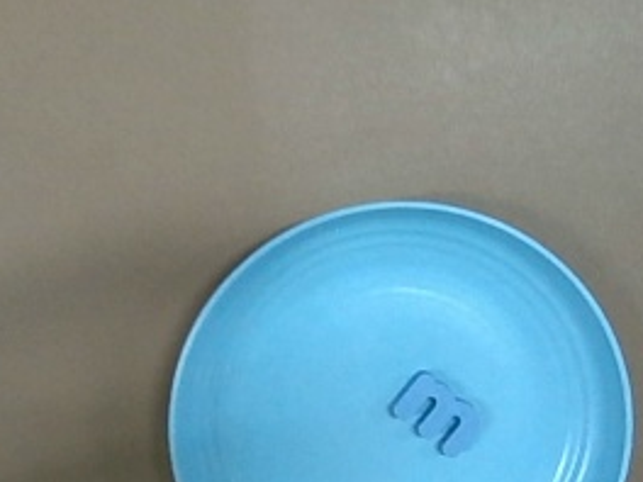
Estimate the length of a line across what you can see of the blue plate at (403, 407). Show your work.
Actual size ≈ 19.7 cm
Edge pixels: (171, 424), (632, 424)
Size in pixels = 632 − 171 = 461 px
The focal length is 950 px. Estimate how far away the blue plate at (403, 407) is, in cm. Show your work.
Depth = focal length × actual size ÷ size in pixels = 950 × 19.7 ÷ 461 = 40.6 cm
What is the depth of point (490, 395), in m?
0.418
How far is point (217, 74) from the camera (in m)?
0.411
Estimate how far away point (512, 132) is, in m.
0.410
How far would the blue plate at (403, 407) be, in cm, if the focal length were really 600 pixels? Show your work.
Depth = focal length × actual size ÷ size in pixels = 600 × 19.7 ÷ 461 = 25.6 cm
